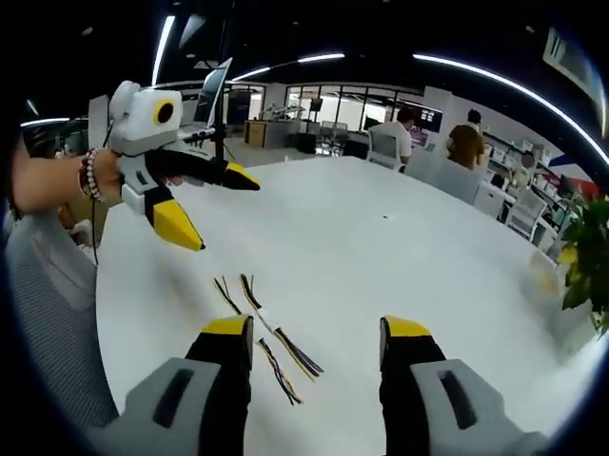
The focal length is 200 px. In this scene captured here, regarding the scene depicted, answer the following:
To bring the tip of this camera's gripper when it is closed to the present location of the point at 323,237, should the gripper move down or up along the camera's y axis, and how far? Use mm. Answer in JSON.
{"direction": "up", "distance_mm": 43}

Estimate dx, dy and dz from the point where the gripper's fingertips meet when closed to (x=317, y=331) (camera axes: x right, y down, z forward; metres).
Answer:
(-0.005, 0.055, 0.076)

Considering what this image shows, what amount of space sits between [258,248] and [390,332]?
261 millimetres

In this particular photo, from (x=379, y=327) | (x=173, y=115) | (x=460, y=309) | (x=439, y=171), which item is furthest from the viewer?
(x=439, y=171)

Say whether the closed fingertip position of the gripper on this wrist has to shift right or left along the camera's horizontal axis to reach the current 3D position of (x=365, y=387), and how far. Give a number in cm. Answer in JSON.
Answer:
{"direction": "right", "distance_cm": 4.2}

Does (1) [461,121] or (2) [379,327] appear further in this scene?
(1) [461,121]

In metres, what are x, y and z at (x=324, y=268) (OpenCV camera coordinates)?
(0.019, 0.055, 0.295)

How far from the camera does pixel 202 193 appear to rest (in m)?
0.472

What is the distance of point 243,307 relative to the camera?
0.712ft

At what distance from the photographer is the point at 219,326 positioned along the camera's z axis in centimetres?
8.7

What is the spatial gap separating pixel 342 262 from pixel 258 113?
6.182m

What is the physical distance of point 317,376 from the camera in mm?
157

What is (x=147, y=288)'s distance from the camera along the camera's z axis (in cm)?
20.2

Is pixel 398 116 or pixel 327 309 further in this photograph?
pixel 398 116

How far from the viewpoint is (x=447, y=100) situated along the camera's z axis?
3.422 meters

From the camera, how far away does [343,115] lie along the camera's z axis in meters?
4.980

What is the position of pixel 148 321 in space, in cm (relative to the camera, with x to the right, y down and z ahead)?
(-19.5, 10.9, 16.4)

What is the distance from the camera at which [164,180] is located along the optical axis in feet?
0.580

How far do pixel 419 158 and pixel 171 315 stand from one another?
4.226 feet

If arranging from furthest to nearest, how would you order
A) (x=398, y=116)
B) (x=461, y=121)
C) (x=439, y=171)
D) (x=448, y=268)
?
1. (x=461, y=121)
2. (x=398, y=116)
3. (x=439, y=171)
4. (x=448, y=268)

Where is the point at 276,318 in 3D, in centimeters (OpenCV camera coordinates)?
(-4.0, 10.0, 21.2)

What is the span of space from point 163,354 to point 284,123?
5.050 m

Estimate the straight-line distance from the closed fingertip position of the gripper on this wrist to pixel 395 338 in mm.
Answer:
55

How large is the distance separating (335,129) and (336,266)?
16.467 ft

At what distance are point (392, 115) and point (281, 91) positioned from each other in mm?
3505

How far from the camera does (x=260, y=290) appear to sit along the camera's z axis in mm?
244

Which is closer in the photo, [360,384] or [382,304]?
[360,384]
